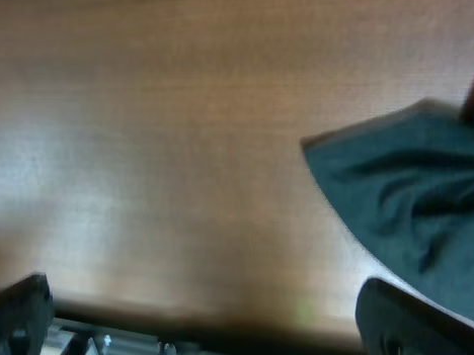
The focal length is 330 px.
Query: How deep is the garment at (422, 176) relative to the fingertips, in the gripper's pointing direction? I need it in inches. Number only.
Result: 4.5
Query: Sideways adjustment for the garment at (422, 176)? I need it in inches.
Result: 5.3 to the right
